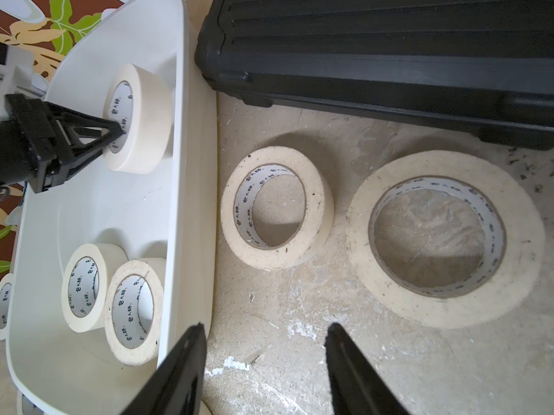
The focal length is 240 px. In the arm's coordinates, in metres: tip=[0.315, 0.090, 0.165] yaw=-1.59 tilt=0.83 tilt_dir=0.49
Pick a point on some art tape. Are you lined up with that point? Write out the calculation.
Art tape: at (139, 97)
Spot straight below the gripper: (343, 294)
Gap right in the image: about -0.186 m
Gap up in the image: about 0.192 m
Image right, in the arm's axes = (cos(yaw), sin(yaw)) = (cos(-1.59), sin(-1.59)) = (-0.019, -1.000)
Image up, in the arm's axes = (-sin(yaw), cos(yaw)) = (1.000, -0.019)
Move = gap right * image right + gap up * image up = -0.186 * (-0.019, -1.000) + 0.192 * (1.000, -0.019) = (0.196, 0.182) m
Goal = tip + move = (0.315, 0.090) + (0.196, 0.182) = (0.511, 0.272) m
Length of the move = sqrt(0.196^2 + 0.182^2) = 0.267 m
Lined up (within 0.02 m)? 0.267 >= 0.02, so no
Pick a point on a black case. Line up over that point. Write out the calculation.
Black case: at (487, 59)
Spot straight below the gripper: (343, 294)
Gap right in the image: about 0.106 m
Gap up in the image: about 0.135 m
Image right, in the arm's axes = (cos(yaw), sin(yaw)) = (cos(-1.59), sin(-1.59)) = (-0.019, -1.000)
Image up, in the arm's axes = (-sin(yaw), cos(yaw)) = (1.000, -0.019)
Move = gap right * image right + gap up * image up = 0.106 * (-0.019, -1.000) + 0.135 * (1.000, -0.019) = (0.133, -0.109) m
Goal = tip + move = (0.315, 0.090) + (0.133, -0.109) = (0.448, -0.019) m
Length of the move = sqrt(0.133^2 + (-0.109)^2) = 0.172 m
Lined up before the move (within 0.02 m)? 0.172 >= 0.02, so no
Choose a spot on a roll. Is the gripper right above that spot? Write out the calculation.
Roll: at (272, 162)
Spot straight below the gripper: (343, 294)
Gap right in the image: about -0.053 m
Gap up in the image: about 0.119 m
Image right, in the arm's axes = (cos(yaw), sin(yaw)) = (cos(-1.59), sin(-1.59)) = (-0.019, -1.000)
Image up, in the arm's axes = (-sin(yaw), cos(yaw)) = (1.000, -0.019)
Move = gap right * image right + gap up * image up = -0.053 * (-0.019, -1.000) + 0.119 * (1.000, -0.019) = (0.120, 0.051) m
Goal = tip + move = (0.315, 0.090) + (0.120, 0.051) = (0.435, 0.141) m
Length of the move = sqrt(0.120^2 + 0.051^2) = 0.130 m
Lined up (within 0.02 m)? 0.130 >= 0.02, so no
